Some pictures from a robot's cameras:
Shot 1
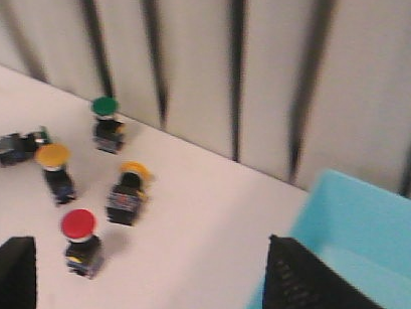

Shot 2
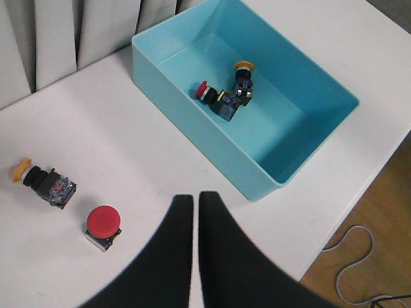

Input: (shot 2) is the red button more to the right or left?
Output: Left.
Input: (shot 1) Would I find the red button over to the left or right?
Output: Left.
